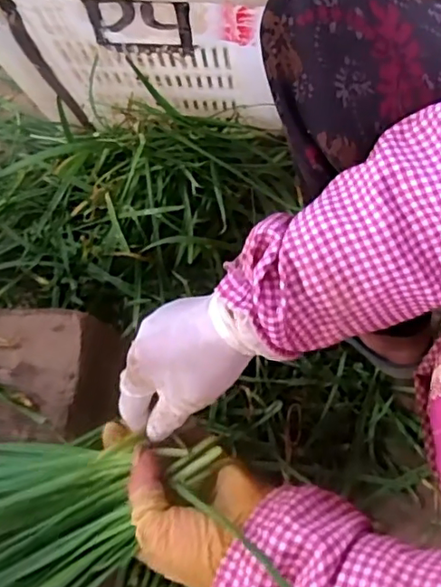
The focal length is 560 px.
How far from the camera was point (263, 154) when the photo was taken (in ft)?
2.08

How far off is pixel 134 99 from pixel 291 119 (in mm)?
284

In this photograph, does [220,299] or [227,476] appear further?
[227,476]

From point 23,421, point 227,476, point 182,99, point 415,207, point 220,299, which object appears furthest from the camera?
point 182,99

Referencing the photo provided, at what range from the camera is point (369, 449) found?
0.66 metres

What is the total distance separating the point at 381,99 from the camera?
0.34 metres

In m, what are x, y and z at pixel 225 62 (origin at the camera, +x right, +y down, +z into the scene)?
(0.003, -0.234, 0.538)

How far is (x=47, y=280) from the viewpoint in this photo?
2.395 feet

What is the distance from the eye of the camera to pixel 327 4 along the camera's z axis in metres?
0.32

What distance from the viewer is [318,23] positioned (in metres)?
0.33

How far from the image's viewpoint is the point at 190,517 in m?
0.39

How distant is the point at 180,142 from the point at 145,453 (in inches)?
12.94

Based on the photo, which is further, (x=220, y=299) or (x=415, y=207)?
(x=220, y=299)

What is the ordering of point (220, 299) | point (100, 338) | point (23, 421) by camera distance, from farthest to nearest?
1. point (100, 338)
2. point (23, 421)
3. point (220, 299)

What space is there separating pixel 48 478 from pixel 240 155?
1.198 ft

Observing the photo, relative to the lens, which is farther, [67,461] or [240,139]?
[240,139]

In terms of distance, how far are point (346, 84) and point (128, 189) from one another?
1.101ft

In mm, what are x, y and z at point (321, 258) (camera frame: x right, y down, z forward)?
(62, -23, 342)

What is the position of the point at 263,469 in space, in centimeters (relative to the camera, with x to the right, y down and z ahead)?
(4.9, 17.3, 64.1)

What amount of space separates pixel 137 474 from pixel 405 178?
0.826 ft

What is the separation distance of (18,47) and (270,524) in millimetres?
499

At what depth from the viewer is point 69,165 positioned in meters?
0.60

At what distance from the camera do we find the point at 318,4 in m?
0.32
